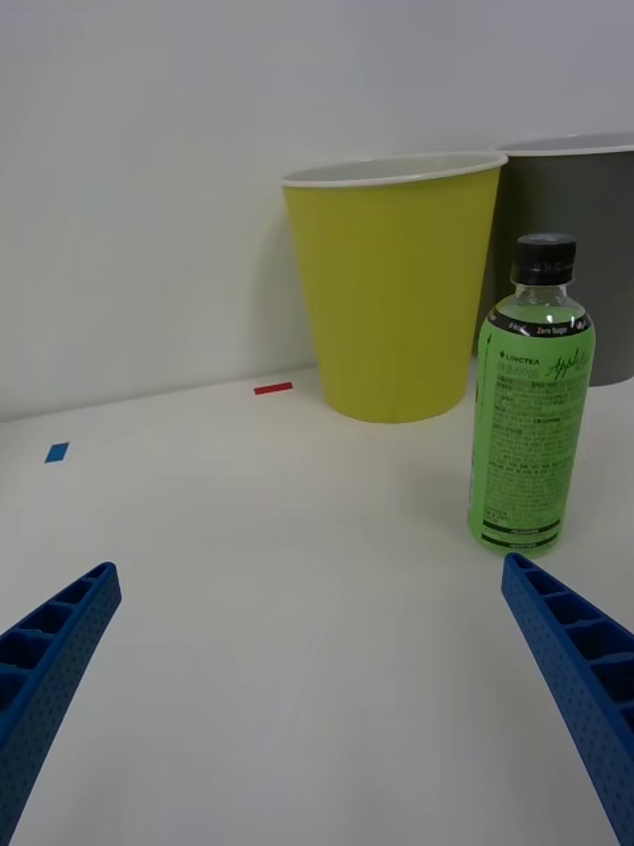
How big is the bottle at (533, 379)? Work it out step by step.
Real span ≈ 19.7 cm
Edges: (523, 549), (542, 234)
Span in pixels = √((542 - 523)² + (549 - 234)²) = 316 px
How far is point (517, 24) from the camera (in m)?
0.528
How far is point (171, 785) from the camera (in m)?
0.243
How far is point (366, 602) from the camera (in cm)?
33.1
